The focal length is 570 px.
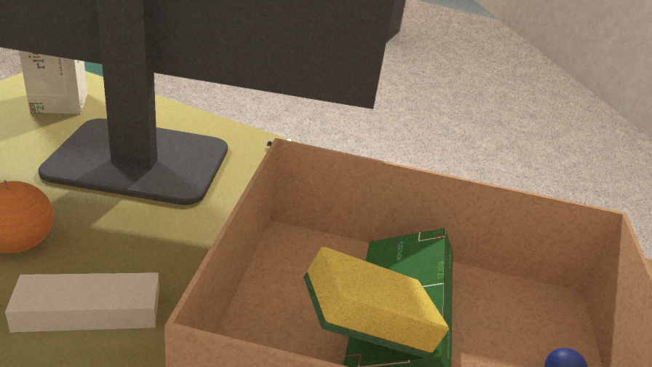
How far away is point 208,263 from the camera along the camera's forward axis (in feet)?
1.557

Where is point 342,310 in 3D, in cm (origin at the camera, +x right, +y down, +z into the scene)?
(1.3, 9.7, 43.2)

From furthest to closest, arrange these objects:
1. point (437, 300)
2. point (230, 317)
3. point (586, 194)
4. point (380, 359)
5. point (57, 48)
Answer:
1. point (586, 194)
2. point (57, 48)
3. point (230, 317)
4. point (437, 300)
5. point (380, 359)

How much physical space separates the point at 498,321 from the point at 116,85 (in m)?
0.533

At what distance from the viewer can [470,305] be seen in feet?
2.094

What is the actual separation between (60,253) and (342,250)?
31.9 cm

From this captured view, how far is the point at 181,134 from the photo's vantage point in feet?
2.802

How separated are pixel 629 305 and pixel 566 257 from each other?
11.1 centimetres

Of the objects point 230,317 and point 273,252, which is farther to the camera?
point 273,252

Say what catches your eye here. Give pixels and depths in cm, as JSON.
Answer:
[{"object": "monitor", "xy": [196, 48], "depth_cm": 69.4}, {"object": "sponge", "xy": [373, 304], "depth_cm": 43.9}, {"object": "block", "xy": [83, 301], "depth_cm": 53.9}]

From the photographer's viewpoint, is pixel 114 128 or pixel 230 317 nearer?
pixel 230 317

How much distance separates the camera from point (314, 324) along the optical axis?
58.5 cm

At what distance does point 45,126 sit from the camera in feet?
2.761

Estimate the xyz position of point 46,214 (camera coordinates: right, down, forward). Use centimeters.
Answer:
(-29.9, 3.3, 60.7)

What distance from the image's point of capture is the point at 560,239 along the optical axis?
65.1 cm

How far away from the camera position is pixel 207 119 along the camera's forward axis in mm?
925

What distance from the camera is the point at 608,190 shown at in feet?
8.627

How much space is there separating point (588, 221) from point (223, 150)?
49.4 cm
